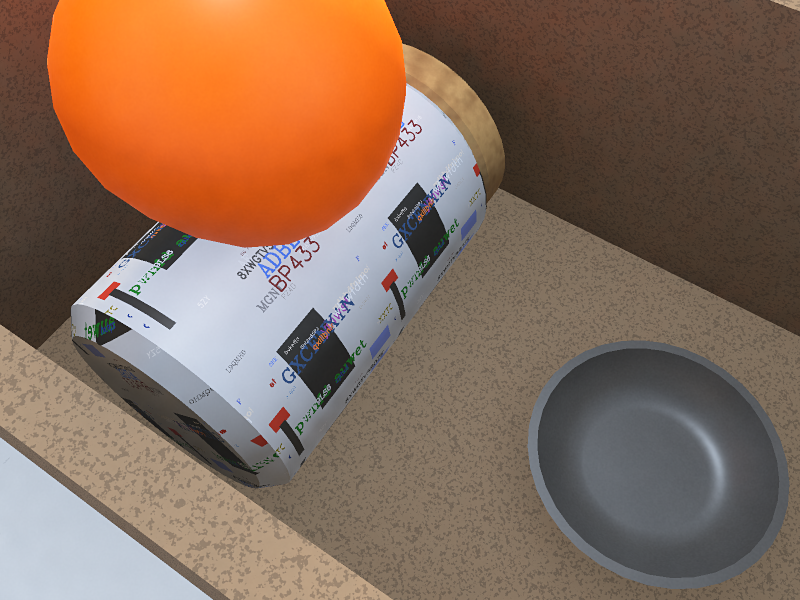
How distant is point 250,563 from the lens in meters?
0.121

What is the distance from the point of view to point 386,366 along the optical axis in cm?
26.9

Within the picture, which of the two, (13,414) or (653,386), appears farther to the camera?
(653,386)

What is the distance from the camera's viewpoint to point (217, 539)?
12.3cm

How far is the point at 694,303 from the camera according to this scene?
0.283m

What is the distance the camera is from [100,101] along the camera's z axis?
143mm

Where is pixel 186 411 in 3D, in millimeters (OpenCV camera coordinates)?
(-54, 28, 194)

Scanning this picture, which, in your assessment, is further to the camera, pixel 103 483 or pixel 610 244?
pixel 610 244

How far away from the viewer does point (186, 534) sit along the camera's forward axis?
124 mm

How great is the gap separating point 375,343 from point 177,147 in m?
0.096

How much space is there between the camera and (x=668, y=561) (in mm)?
227

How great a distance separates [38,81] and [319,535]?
0.521 ft

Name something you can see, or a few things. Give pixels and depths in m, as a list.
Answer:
- jar [297, 308]: 0.199 m

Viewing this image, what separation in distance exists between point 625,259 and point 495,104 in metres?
0.078

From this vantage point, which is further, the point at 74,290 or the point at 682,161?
the point at 74,290

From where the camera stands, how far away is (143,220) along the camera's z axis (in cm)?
28.9

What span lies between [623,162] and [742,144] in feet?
0.138

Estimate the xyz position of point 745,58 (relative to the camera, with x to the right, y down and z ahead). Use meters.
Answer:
(0.095, -0.066, 0.208)
